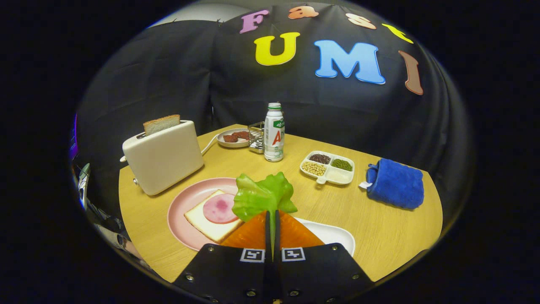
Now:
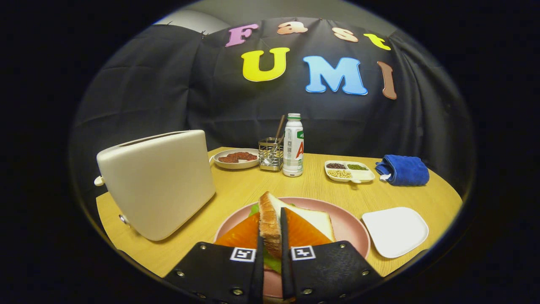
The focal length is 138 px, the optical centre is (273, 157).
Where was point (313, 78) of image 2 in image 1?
[323, 62]
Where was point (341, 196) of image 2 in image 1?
[296, 191]
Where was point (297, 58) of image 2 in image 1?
[308, 42]
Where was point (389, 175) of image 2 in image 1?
[370, 184]
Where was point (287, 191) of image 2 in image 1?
[255, 173]
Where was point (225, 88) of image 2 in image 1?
[241, 72]
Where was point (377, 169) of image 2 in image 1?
[367, 172]
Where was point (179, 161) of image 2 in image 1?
[170, 146]
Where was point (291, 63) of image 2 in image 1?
[302, 48]
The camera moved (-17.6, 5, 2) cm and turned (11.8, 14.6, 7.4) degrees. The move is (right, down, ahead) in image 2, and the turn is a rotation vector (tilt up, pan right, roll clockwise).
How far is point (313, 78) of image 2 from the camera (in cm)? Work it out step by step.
Same point in image 1: (323, 62)
Lens distortion: too large to triangulate
Depth by eye: about 62.5 cm
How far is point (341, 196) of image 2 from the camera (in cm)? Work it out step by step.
Same point in image 1: (296, 191)
Lens distortion: too large to triangulate
Depth by eye: about 29.3 cm
